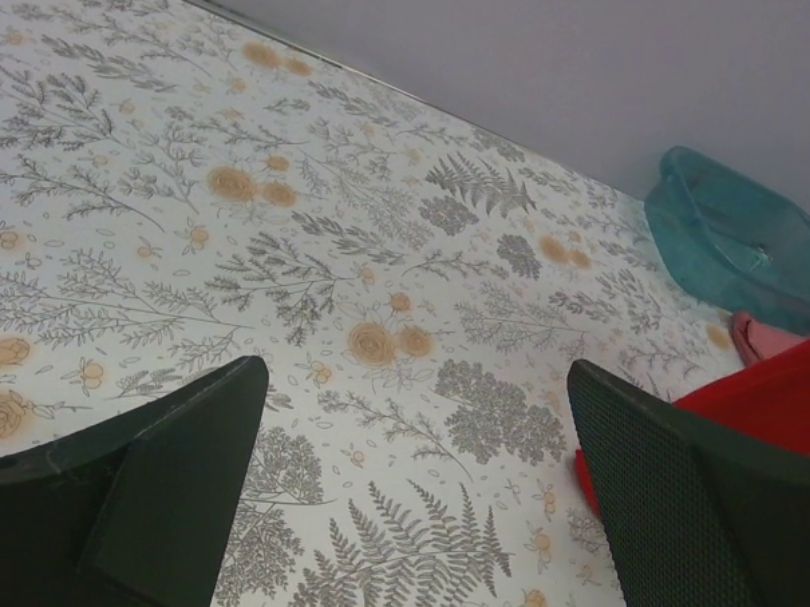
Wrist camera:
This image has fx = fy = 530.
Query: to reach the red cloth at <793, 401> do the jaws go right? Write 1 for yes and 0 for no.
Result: 1
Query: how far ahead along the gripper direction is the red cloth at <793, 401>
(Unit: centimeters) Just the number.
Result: 7.2
